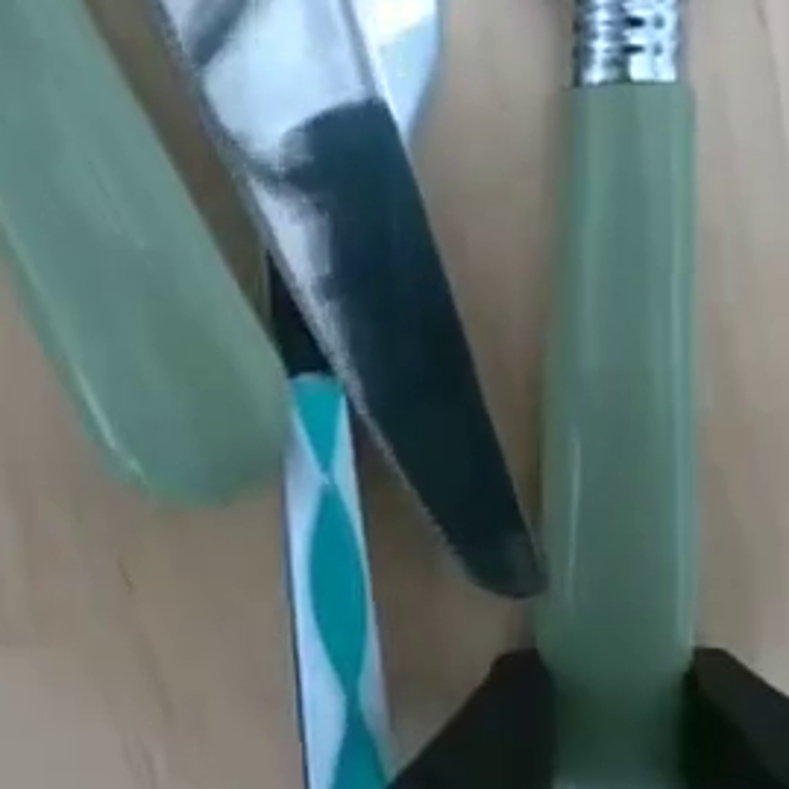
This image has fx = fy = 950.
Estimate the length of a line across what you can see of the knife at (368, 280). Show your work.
Physical size: about 1.2 cm
Endpoints: (301, 310), (436, 251)
Size in the image = sqrt((436 - 301)^2 + (310 - 251)^2) = 147 px
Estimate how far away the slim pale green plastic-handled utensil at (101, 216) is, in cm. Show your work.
Physical size: about 1.4 cm
Endpoints: (10, 265), (176, 177)
Size in the image = sqrt((176 - 10)^2 + (265 - 177)^2) = 188 px
Distance from the camera = focal length * physical size / size in the image = 950 * 1.4 / 188 = 7.1 cm
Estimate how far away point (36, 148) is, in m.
0.067
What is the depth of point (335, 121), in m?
0.071
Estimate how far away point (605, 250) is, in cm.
8.1
